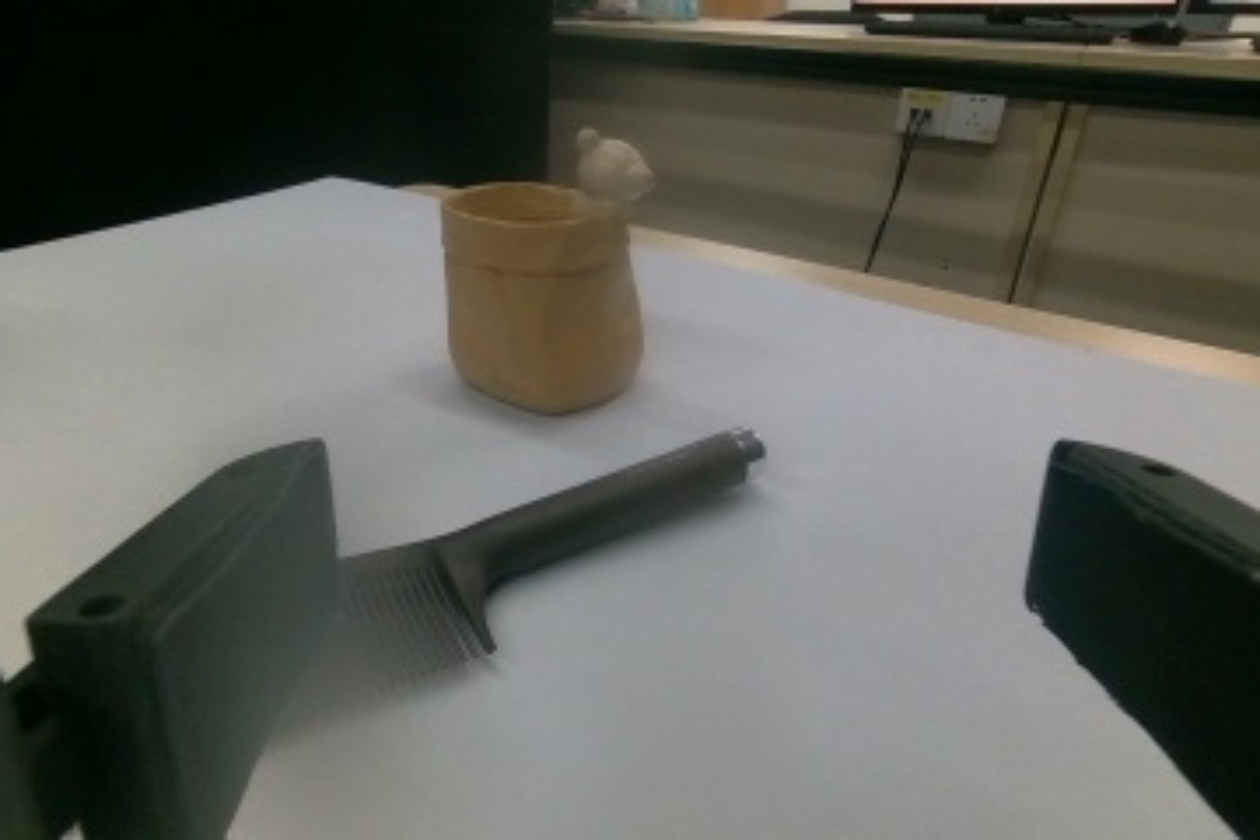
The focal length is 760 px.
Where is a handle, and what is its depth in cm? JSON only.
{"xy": [642, 495], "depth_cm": 23.9}
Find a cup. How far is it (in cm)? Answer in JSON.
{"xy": [544, 292], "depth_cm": 28.3}
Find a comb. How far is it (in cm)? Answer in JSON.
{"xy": [418, 586], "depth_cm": 20.6}
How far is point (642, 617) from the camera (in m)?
0.21
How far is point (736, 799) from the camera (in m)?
0.17
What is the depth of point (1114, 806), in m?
0.17
